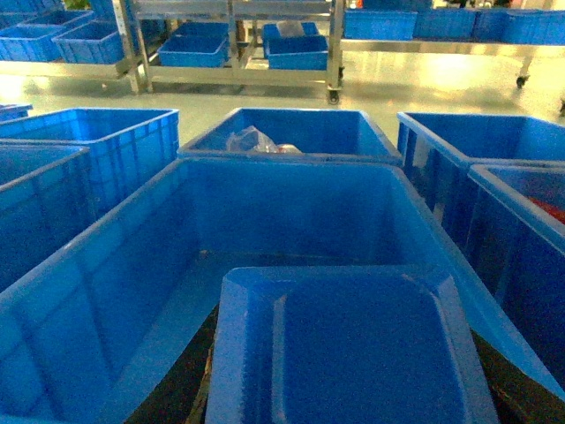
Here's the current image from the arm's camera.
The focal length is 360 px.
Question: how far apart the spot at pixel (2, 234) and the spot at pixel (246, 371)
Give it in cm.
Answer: That's roughly 47.7 centimeters.

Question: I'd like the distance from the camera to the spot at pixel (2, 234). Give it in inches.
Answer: Somewhere near 16.1 inches.

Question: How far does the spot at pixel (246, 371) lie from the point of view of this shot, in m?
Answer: The spot at pixel (246, 371) sits about 0.061 meters away.

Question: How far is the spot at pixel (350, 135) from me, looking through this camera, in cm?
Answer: I'd say 92.2 centimeters.

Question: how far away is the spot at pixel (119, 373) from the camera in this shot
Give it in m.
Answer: About 0.354 meters.

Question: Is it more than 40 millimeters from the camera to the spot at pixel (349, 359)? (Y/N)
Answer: Y

